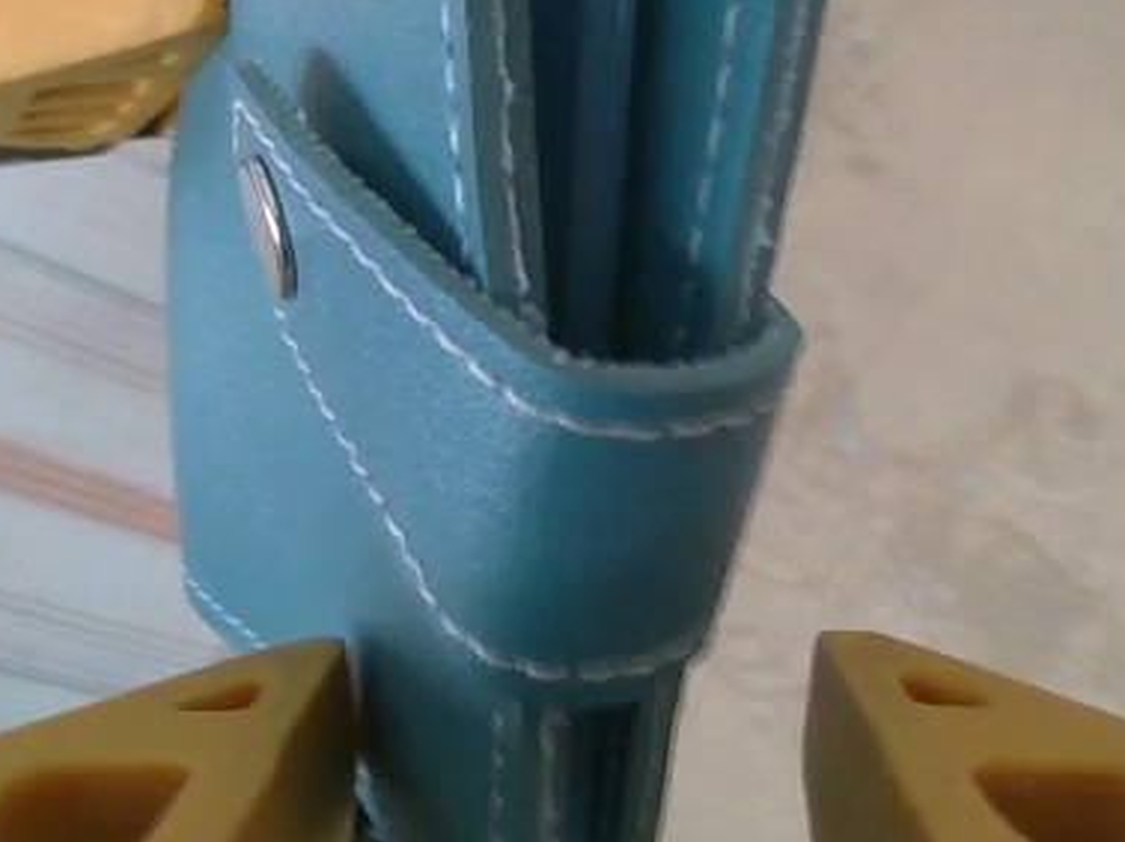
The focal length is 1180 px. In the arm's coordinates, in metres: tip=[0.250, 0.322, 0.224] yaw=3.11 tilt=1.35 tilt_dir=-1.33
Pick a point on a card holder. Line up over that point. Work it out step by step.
Card holder: at (525, 156)
Spot straight below the gripper: (584, 689)
Gap right in the picture ≈ 0.039 m, after correcting for the viewing angle (in raw pixels, the point is left of the landing spot)
Gap up in the picture ≈ 0.005 m
Picture right, in the arm's axes = (cos(yaw), sin(yaw)) = (cos(3.11), sin(3.11)) = (-1.000, 0.032)
Picture up, in the arm's axes = (-sin(yaw), cos(yaw)) = (-0.032, -1.000)
Move = gap right × picture right + gap up × picture up = 0.039 × (-1.000, 0.032) + 0.005 × (-0.032, -1.000) = (-0.039, -0.004) m
Target = tip + move = (0.250, 0.322) + (-0.039, -0.004) = (0.211, 0.318) m
Distance to move = √((-0.039)² + (-0.004)²) = 0.039 m
Lined up before the move (within 0.02 m)? 0.039 ≥ 0.02, so no
